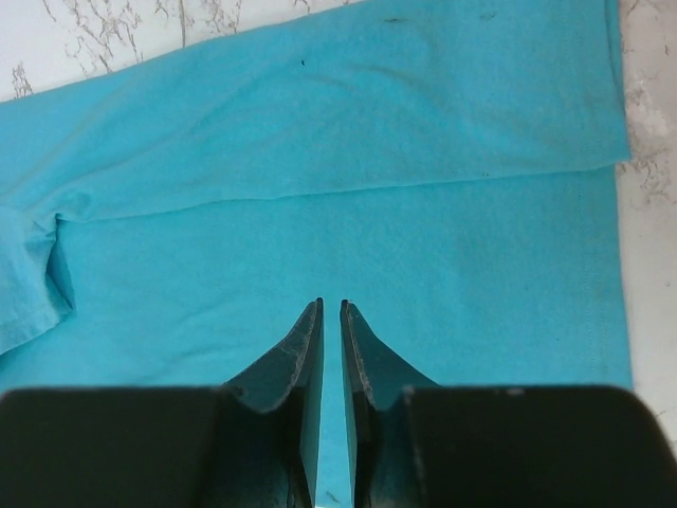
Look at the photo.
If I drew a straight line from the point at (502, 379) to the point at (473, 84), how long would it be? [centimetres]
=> 17.1
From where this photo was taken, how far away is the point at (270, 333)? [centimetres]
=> 28.1
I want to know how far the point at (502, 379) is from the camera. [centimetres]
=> 24.2
